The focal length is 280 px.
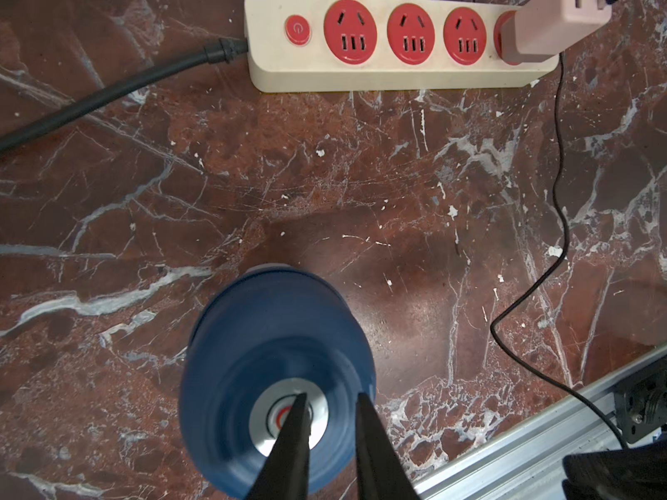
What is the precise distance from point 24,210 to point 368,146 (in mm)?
230

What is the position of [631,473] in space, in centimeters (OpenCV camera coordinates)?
(12.6, 8.8, 12.0)

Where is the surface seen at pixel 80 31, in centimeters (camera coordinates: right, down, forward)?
(-15.4, -12.5, 16.8)

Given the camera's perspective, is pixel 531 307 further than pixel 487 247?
Yes

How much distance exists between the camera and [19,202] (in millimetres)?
167

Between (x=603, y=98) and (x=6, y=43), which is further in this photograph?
(x=603, y=98)

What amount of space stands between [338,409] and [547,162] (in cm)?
30.1

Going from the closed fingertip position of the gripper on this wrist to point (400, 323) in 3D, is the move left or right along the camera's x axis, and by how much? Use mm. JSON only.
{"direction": "right", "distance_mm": 59}

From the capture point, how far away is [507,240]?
27.1 cm

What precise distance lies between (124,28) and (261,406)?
0.224 m

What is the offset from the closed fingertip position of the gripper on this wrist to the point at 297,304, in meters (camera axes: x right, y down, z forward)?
(-0.014, -0.030, 0.018)

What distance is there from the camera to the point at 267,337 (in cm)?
10.3

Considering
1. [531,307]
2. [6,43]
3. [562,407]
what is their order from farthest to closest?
[562,407], [531,307], [6,43]

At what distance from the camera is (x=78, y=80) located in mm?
170

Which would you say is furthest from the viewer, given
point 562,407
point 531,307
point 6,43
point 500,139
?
point 562,407

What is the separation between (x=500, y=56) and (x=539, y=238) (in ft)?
0.534

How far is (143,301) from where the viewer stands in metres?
0.190

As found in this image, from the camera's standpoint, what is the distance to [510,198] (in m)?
0.267

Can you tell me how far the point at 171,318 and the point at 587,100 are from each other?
424mm

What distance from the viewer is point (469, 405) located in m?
0.273

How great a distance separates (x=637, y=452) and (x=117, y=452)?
29.6cm

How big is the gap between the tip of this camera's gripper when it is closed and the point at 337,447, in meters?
0.027

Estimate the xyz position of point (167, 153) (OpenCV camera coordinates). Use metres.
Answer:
(-0.111, -0.061, 0.186)

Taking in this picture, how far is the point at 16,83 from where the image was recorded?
0.162 metres

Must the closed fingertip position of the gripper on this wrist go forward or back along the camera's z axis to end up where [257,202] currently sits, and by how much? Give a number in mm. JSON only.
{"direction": "forward", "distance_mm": 109}

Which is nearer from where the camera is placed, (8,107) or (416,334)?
(8,107)

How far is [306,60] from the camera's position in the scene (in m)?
0.178
